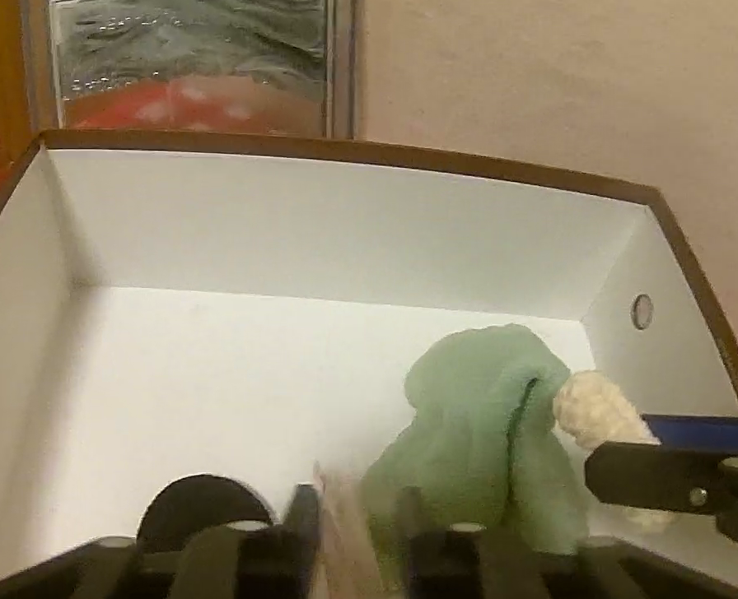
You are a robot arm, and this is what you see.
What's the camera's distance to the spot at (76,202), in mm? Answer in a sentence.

From the lens, the spot at (76,202) is about 311 millimeters away.

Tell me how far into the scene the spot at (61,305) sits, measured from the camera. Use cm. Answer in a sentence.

The range from the camera to the spot at (61,305) is 32.8 centimeters.

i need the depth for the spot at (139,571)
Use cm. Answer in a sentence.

Along the camera's viewing axis, the spot at (139,571) is 8.2 centimeters out.

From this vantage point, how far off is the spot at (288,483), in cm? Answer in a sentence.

In this image, the depth of the spot at (288,483) is roughly 29.5 centimeters.

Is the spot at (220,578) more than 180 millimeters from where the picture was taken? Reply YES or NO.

NO

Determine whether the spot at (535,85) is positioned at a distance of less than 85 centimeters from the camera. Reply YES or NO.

YES

